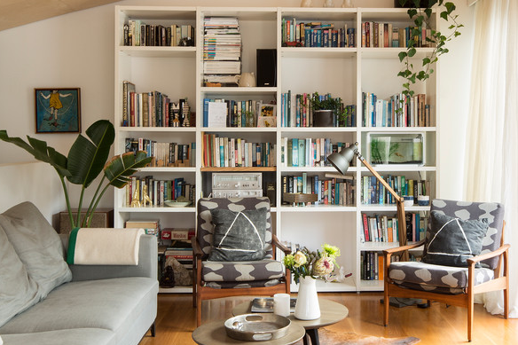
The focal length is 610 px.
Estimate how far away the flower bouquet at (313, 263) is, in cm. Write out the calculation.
Edges: (293, 276), (351, 273)
True size: about 31.2 cm
Apparent size = sqrt((351 - 293)^2 + (276 - 273)^2) = 58 px
Distance from the camera = focal length * true size / apparent size = 610 * 31.2 / 58 = 328.1 cm
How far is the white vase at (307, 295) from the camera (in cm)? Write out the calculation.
Edges: (307, 276), (307, 320)
True size: about 23.5 cm
Apparent size = 320 - 276 = 44 px
Distance from the camera = focal length * true size / apparent size = 610 * 23.5 / 44 = 325.8 cm
